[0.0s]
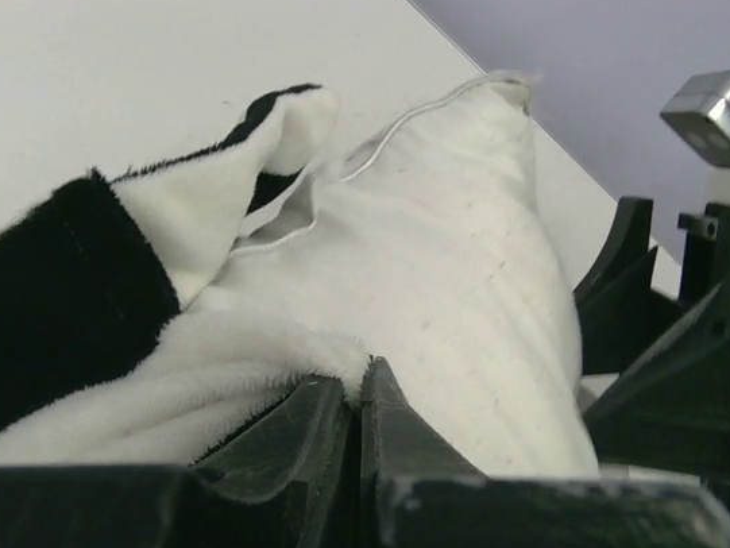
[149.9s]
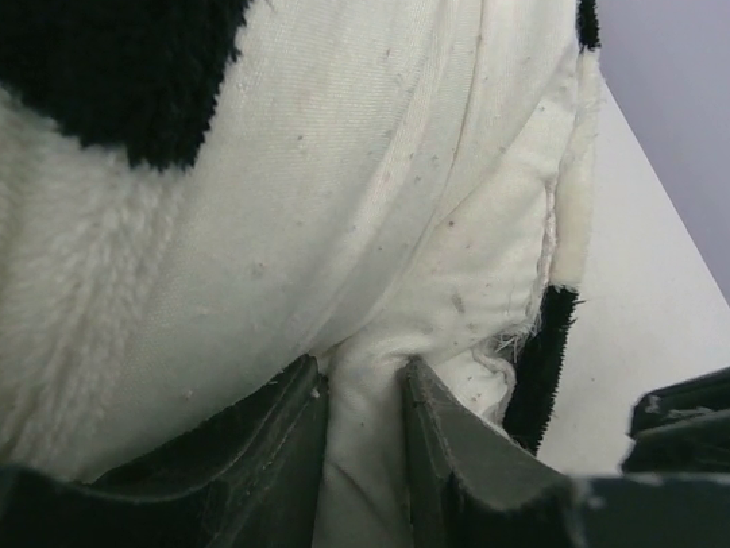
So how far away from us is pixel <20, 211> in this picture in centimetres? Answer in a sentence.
The range from the camera to pixel <20, 211> is 7.3 centimetres.
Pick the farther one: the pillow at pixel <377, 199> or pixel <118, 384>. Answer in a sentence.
Between the pillow at pixel <377, 199> and pixel <118, 384>, the object deeper in the scene is the pillow at pixel <377, 199>.
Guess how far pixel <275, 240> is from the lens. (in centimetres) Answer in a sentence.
The z-distance from the camera to pixel <275, 240> is 10.2 centimetres.
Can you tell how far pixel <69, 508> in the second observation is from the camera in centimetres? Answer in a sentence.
The camera is separated from pixel <69, 508> in the second observation by 3.7 centimetres.
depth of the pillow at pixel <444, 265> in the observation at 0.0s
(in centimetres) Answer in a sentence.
The pillow at pixel <444, 265> in the observation at 0.0s sits 22.4 centimetres from the camera.
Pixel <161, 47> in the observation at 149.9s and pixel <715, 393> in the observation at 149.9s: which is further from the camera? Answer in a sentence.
Comparing pixel <715, 393> in the observation at 149.9s and pixel <161, 47> in the observation at 149.9s, the more distant object is pixel <715, 393> in the observation at 149.9s.
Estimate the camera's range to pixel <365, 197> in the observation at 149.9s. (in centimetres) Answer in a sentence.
Pixel <365, 197> in the observation at 149.9s is at a depth of 11.2 centimetres.
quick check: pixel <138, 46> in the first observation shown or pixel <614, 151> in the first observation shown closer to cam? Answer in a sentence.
Of pixel <614, 151> in the first observation shown and pixel <138, 46> in the first observation shown, the one nearer the lens is pixel <138, 46> in the first observation shown.
